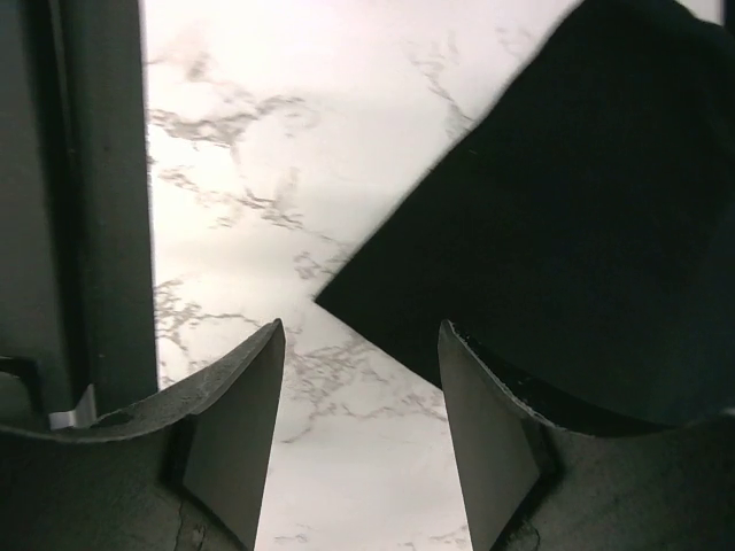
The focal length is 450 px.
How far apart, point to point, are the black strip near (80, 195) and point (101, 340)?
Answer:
64 millimeters.
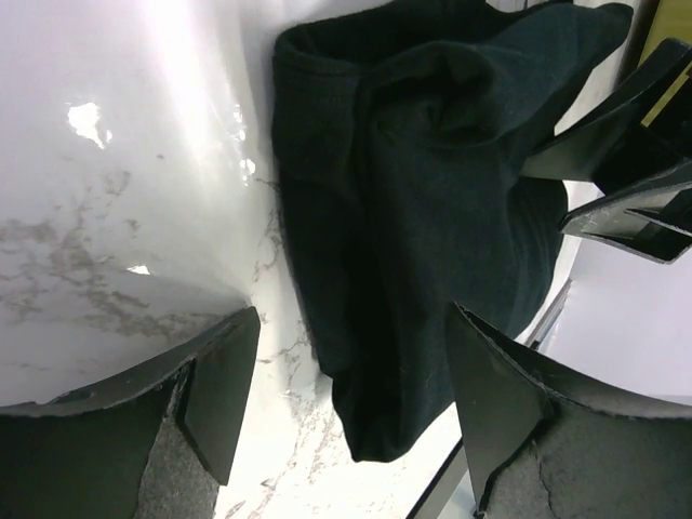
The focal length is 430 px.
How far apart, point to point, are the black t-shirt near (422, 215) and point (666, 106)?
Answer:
245 millimeters.
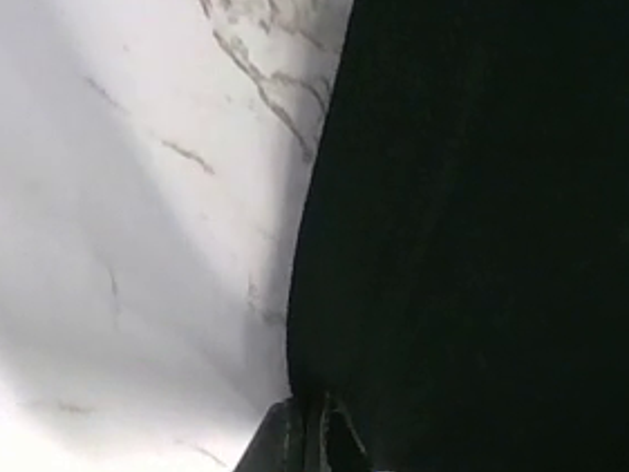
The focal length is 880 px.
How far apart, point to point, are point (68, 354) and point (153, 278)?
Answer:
20 millimeters.
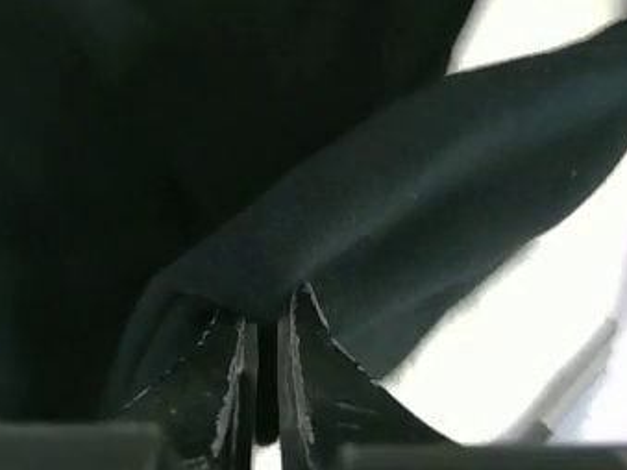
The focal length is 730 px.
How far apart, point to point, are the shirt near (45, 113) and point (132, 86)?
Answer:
30 millimeters.
